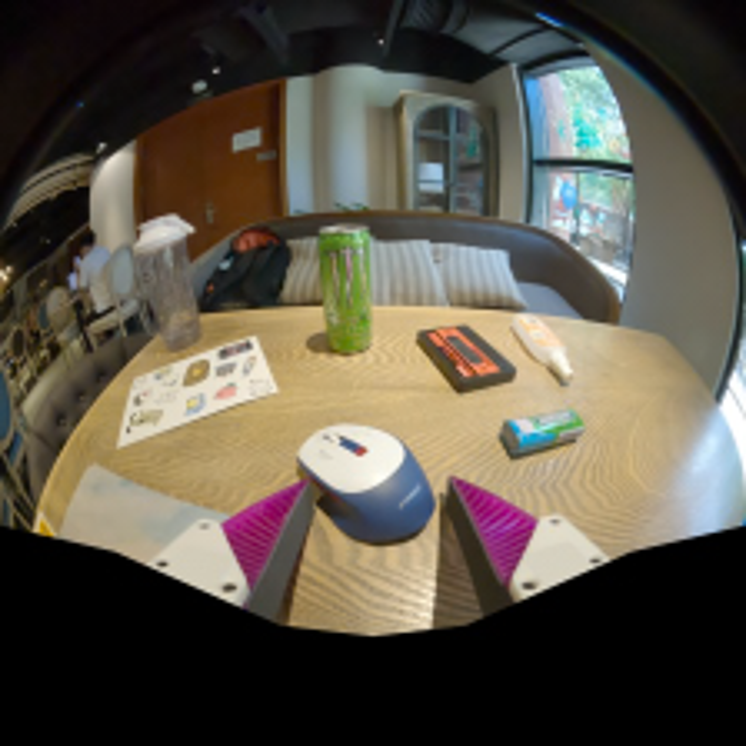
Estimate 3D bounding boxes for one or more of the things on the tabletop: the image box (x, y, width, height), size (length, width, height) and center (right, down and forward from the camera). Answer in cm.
blue and white computer mouse: [300, 423, 136, 120]; [9.2, 6.0, 4.3]; [-0.6, 7.6, 18.6] cm

